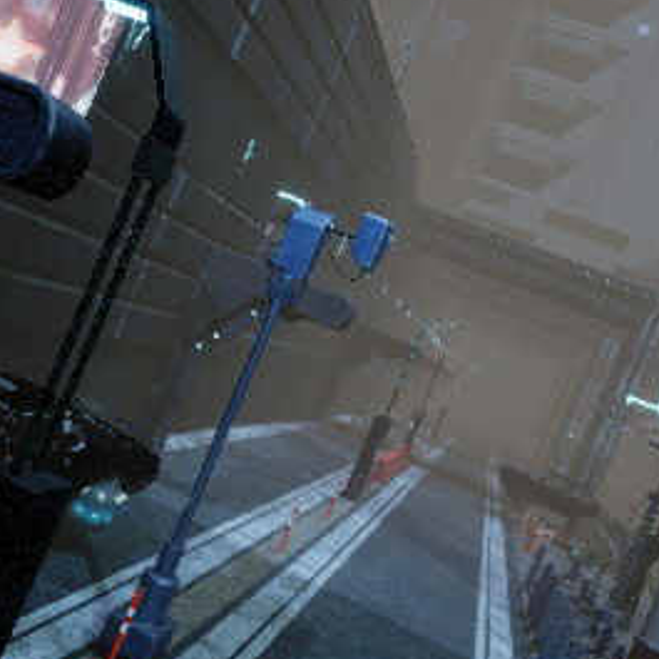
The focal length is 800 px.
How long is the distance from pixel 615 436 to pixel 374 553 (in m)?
25.8

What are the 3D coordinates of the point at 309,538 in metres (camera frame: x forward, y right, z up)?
(16.42, -0.44, -4.33)

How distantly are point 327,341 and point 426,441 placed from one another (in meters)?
19.5

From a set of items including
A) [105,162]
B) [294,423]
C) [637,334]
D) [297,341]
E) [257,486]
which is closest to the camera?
[105,162]

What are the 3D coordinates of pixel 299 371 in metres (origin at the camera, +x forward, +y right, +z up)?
(31.77, -1.24, -1.70)

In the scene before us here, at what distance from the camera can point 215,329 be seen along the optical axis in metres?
18.1

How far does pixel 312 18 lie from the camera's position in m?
18.5

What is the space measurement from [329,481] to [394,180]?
48.0ft

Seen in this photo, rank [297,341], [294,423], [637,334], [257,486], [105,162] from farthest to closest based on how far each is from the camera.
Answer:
1. [637,334]
2. [294,423]
3. [297,341]
4. [257,486]
5. [105,162]

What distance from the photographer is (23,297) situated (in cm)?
1224

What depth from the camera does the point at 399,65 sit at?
77.1 meters

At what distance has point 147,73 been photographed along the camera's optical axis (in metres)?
13.4

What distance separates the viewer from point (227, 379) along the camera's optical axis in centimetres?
2373

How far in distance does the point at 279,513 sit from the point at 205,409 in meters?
6.22

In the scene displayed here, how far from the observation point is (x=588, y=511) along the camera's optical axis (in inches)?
1193

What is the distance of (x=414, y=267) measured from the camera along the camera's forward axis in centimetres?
4696

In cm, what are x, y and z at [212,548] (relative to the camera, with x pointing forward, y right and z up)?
(1332, -199, -369)

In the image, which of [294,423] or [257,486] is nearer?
[257,486]

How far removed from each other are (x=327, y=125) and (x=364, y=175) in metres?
6.02

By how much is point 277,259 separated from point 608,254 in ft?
250

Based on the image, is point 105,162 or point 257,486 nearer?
point 105,162

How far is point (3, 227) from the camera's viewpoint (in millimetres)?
11163
